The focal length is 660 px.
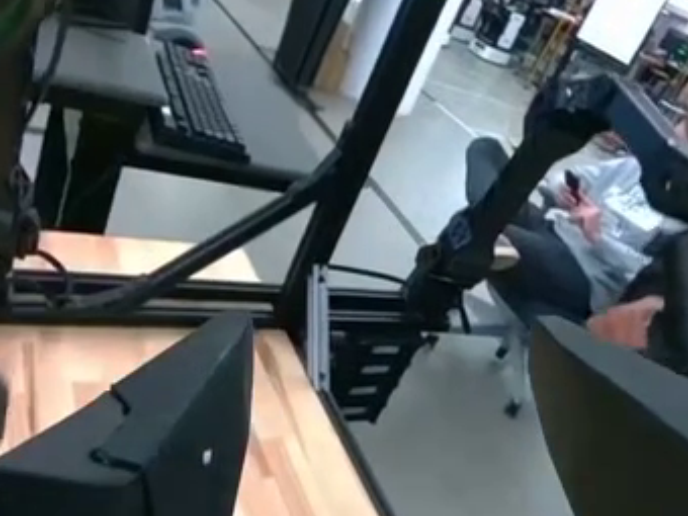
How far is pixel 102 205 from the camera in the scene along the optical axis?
3.489ft

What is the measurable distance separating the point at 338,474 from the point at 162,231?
5.376ft

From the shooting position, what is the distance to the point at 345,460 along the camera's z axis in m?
0.720

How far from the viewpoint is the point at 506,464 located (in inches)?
84.47

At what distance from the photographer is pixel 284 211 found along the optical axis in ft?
2.450

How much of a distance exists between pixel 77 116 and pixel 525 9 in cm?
507.5

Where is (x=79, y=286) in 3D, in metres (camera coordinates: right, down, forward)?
(-0.304, 0.032, 0.753)

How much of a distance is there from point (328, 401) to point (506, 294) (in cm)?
159.4

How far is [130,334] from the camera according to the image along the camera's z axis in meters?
0.748

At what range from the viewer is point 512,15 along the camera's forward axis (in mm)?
5383

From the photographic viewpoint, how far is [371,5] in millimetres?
3672

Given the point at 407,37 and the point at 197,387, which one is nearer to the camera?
the point at 197,387

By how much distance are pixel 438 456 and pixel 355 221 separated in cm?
129.6

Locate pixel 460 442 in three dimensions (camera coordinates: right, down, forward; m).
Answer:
(0.376, 0.595, 2.155)

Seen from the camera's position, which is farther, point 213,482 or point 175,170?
point 175,170

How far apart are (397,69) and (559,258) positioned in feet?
5.462

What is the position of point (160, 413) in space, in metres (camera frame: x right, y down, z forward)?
(-0.019, 0.016, 0.070)

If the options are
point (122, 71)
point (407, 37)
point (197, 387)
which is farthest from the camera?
point (122, 71)

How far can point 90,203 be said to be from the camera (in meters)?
1.054

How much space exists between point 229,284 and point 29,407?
0.305 metres

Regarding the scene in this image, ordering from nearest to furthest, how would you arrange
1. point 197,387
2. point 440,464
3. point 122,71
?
point 197,387, point 122,71, point 440,464

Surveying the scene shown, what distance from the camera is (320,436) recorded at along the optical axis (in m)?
0.738

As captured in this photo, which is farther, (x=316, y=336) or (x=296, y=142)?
(x=296, y=142)
